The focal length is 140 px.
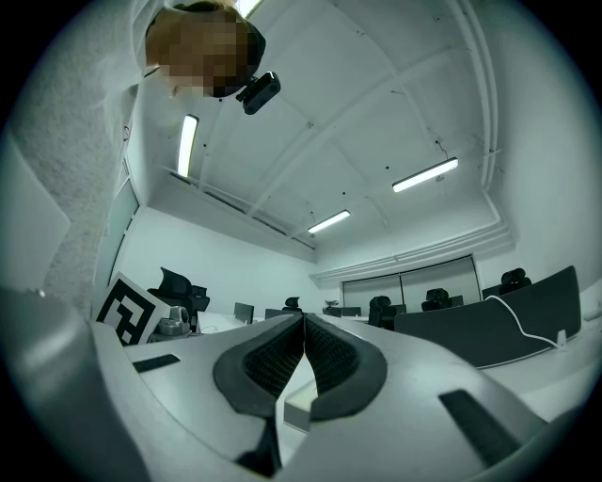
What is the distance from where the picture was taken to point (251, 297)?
3.13m

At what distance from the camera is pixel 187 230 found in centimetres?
262.7

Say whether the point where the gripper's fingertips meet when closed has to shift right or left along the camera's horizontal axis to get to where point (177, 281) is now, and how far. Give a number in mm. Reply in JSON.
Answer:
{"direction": "left", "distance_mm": 841}

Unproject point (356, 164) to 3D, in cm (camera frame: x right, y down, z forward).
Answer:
(106.0, -146.6, 244.9)

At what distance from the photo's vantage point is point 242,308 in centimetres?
177.9

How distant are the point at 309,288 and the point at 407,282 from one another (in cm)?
282.9

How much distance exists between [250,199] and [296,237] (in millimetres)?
1960

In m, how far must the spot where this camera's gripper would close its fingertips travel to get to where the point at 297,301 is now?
2.34

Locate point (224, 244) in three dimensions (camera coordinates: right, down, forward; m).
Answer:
(-1.836, 0.094, 3.121)

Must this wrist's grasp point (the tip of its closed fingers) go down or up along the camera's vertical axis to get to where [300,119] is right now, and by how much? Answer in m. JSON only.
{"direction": "up", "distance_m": 1.957}

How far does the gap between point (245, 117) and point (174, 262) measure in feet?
9.76

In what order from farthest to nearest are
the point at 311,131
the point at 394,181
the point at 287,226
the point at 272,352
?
the point at 287,226
the point at 394,181
the point at 311,131
the point at 272,352

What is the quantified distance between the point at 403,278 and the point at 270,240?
3792 mm

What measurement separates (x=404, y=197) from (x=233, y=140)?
3784 mm

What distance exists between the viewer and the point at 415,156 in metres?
2.02

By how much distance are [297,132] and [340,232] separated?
10.334 feet

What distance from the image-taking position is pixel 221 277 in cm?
283.6

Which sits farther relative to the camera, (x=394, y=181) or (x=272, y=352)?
(x=394, y=181)

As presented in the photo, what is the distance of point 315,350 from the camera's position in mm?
87

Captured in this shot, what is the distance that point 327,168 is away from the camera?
261.9cm

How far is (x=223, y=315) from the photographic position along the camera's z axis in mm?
1993

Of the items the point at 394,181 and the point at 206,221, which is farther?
the point at 206,221

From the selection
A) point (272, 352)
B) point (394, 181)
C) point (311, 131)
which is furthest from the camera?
point (394, 181)

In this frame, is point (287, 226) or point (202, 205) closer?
point (202, 205)

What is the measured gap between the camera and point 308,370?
50.1 cm

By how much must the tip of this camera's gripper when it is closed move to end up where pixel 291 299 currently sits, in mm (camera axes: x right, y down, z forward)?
(-175, 954, 2188)

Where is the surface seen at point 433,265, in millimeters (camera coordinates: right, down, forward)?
(3170, 597, 2688)
